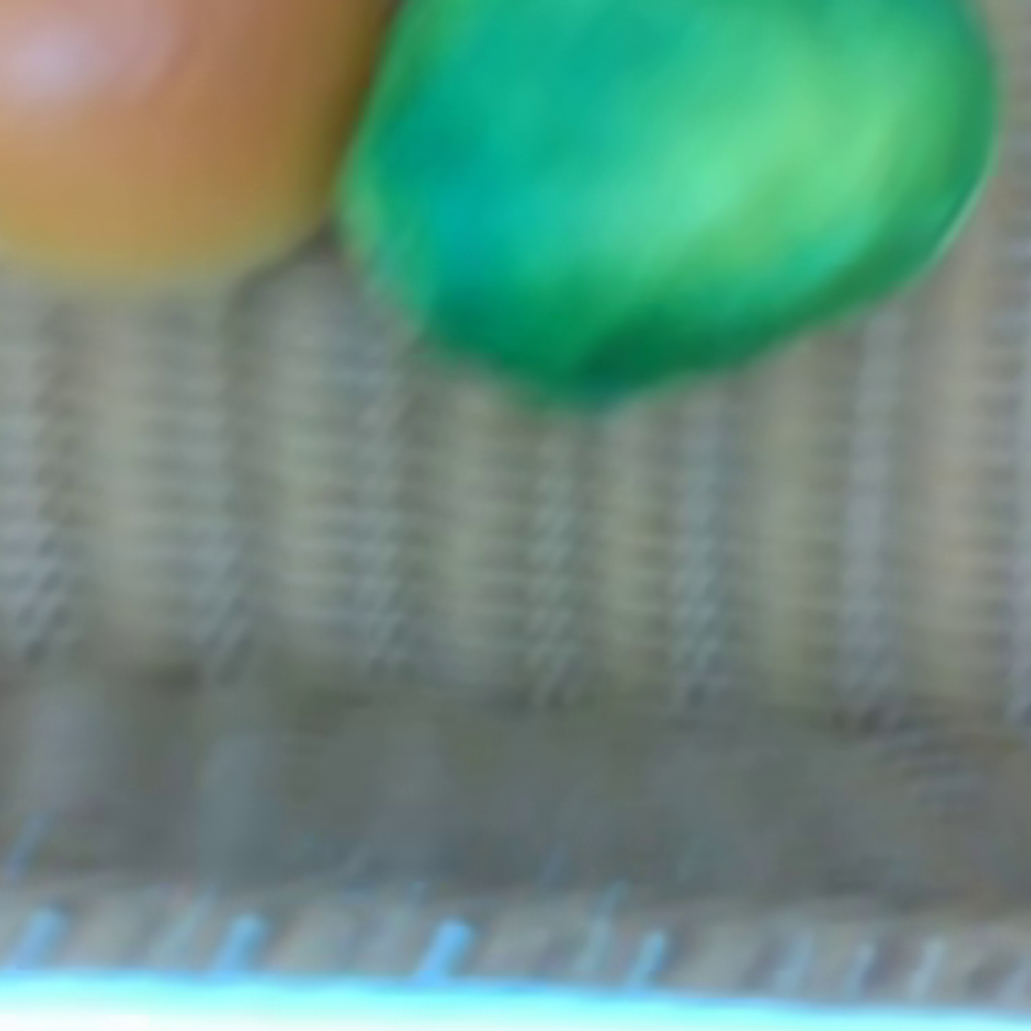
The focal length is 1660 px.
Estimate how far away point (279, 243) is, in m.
0.216
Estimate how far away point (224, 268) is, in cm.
21.5
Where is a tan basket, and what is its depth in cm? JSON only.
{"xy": [37, 632], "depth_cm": 24.8}
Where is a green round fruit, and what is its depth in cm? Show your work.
Location: (607, 194)
Endpoints: (340, 201), (974, 201)
Size in pixels = 974 - 340 = 634 px
Real size: about 7.9 cm
Distance from the camera = focal length * real size / size in pixels = 1660 * 7.9 / 634 = 20.7 cm
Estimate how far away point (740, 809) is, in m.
0.233
